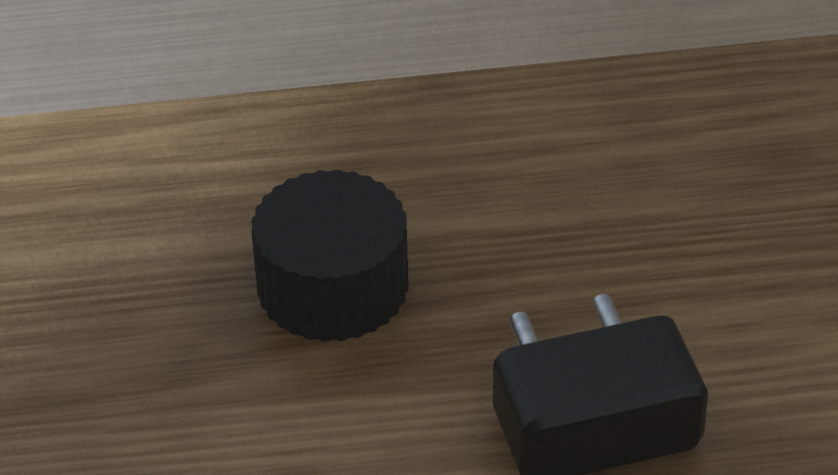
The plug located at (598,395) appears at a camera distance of 19.0 in.
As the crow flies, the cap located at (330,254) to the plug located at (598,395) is 2.8 in.
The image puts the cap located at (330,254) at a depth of 20.2 in.
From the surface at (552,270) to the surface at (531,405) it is 2.5 in.
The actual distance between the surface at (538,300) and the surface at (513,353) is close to 1.6 in.
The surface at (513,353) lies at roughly 19.3 in from the camera.
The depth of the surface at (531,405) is 18.9 in.
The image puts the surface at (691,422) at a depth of 19.3 in.
